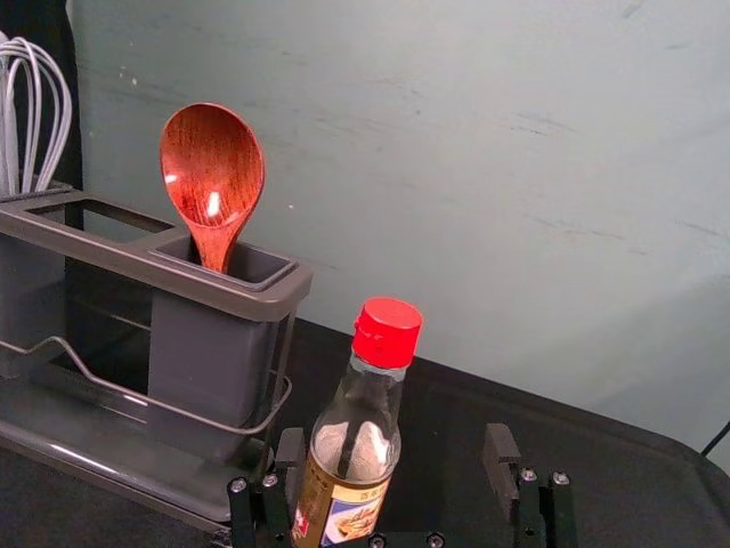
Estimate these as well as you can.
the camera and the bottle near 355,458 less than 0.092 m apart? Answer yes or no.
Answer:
no
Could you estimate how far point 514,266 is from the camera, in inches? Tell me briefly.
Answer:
The range from the camera to point 514,266 is 29.5 in.
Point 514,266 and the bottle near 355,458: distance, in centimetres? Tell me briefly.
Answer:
From point 514,266 to the bottle near 355,458 it is 59.9 cm.
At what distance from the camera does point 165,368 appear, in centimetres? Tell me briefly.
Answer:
The range from the camera to point 165,368 is 24.2 cm.
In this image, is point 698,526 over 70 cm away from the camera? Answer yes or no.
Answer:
no
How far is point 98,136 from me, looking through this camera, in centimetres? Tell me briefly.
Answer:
The camera is separated from point 98,136 by 83.2 cm.
